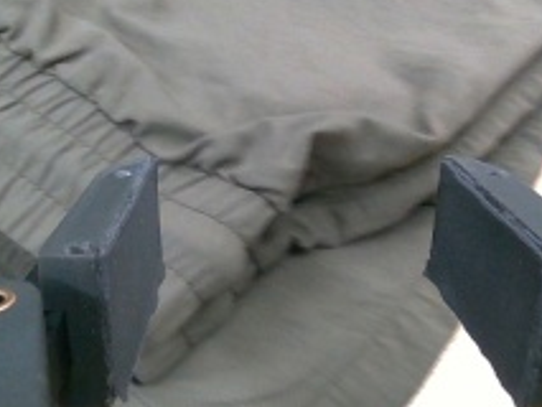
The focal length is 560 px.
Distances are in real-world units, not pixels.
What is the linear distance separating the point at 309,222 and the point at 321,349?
38 mm

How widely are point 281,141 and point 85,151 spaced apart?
0.062 meters

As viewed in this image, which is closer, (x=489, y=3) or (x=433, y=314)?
(x=433, y=314)

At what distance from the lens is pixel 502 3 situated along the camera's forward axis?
0.214m

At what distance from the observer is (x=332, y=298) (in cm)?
16.5

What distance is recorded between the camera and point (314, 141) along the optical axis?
0.156 m

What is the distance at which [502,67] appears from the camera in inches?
7.57

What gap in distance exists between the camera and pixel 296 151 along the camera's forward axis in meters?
0.156

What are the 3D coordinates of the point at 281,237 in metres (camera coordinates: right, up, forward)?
(0.003, -0.010, 0.169)

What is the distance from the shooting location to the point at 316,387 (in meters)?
0.154

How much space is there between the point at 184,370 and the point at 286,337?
0.030 m

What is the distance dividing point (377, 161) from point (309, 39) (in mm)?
68

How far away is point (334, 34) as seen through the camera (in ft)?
0.685

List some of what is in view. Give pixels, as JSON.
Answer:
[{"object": "trousers", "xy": [250, 26]}]

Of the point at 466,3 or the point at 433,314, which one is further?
the point at 466,3

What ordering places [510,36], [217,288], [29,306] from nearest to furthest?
[29,306] < [217,288] < [510,36]

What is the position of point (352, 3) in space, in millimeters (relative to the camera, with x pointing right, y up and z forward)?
(33, 80, 219)

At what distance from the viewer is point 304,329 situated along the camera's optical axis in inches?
6.37
